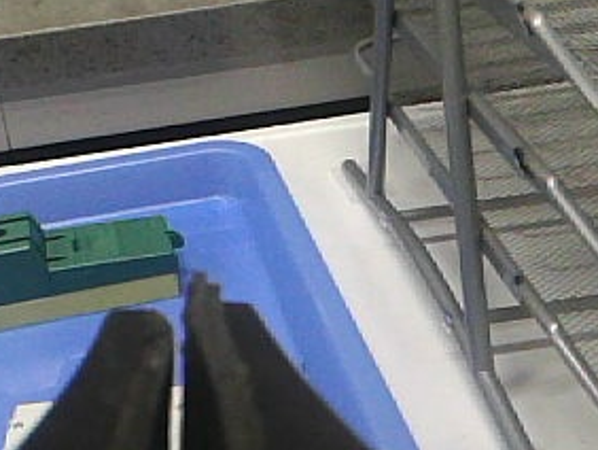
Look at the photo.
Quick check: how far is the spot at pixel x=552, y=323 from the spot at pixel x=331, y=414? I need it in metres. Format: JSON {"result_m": 0.34}
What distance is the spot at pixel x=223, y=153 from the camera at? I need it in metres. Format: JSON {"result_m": 0.65}
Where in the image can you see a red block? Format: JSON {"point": null}
